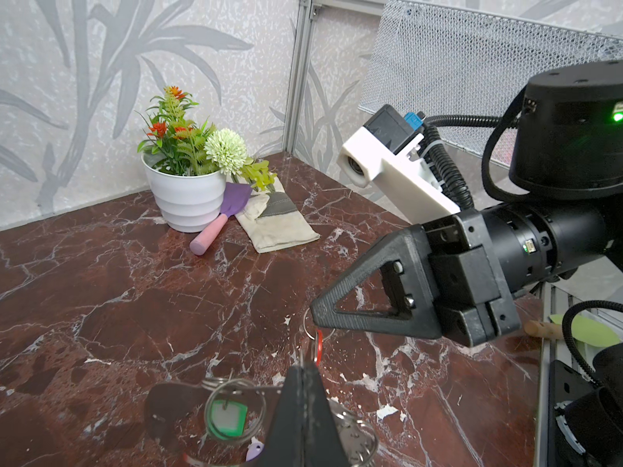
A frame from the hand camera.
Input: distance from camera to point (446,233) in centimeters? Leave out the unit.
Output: 16.4
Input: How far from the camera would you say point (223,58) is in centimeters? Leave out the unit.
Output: 57.3
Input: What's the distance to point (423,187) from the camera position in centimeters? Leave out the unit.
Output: 17.3
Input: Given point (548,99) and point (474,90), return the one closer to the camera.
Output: point (548,99)
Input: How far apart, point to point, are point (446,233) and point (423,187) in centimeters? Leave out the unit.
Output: 3.1
